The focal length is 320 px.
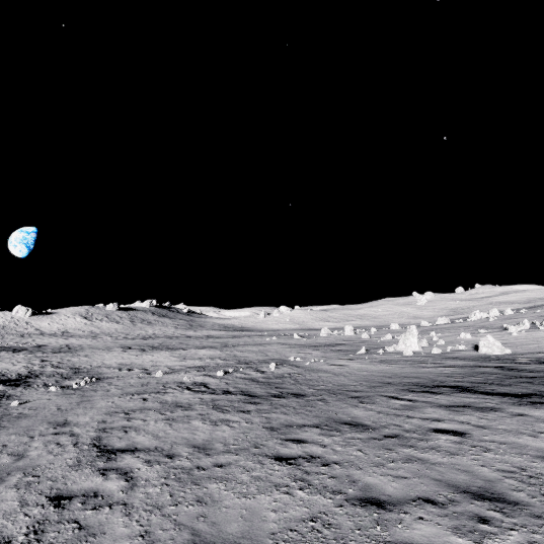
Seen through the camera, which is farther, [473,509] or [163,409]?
[163,409]

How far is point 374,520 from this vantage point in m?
4.73

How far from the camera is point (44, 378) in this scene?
20.8 metres

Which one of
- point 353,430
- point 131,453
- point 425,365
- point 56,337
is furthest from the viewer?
point 56,337

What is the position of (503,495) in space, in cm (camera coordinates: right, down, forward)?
(363, 353, 525)

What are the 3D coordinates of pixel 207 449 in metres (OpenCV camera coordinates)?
(-1.52, 4.17, 7.63)

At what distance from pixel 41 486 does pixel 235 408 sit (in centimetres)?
596

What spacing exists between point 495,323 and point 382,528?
143 ft

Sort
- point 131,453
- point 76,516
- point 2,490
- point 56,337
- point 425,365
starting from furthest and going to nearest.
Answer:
point 56,337 → point 425,365 → point 131,453 → point 2,490 → point 76,516

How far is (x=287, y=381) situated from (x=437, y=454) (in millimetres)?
9366

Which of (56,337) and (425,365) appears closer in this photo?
(425,365)

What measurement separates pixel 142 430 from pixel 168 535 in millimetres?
5336

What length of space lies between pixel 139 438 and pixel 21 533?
3.95 m

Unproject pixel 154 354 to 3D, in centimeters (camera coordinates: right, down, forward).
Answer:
(-1135, 803, 3114)

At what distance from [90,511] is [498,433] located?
8749mm

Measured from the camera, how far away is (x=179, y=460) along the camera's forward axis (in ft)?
23.2

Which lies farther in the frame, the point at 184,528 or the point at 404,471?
the point at 404,471

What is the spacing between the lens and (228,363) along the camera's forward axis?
2342 centimetres

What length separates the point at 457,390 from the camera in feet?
41.0

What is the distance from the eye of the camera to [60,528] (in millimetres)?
4792

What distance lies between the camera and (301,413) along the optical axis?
33.5 ft

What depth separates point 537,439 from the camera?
24.6 feet

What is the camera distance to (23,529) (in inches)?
189
